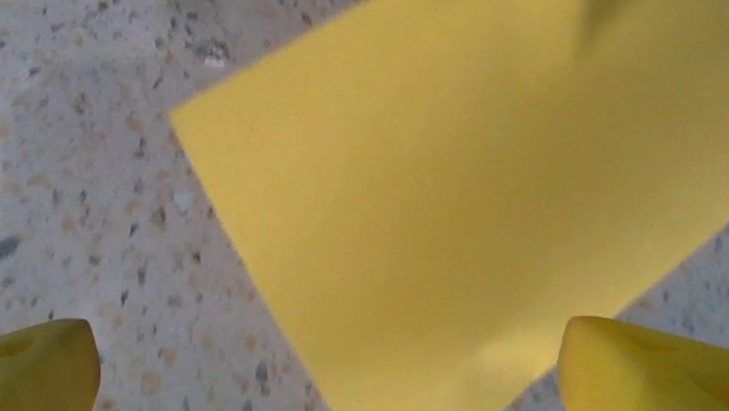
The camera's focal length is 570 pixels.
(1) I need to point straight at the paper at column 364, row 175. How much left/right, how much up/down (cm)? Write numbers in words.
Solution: Right one centimetre and up two centimetres
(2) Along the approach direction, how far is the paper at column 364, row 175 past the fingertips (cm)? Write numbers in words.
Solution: Two centimetres
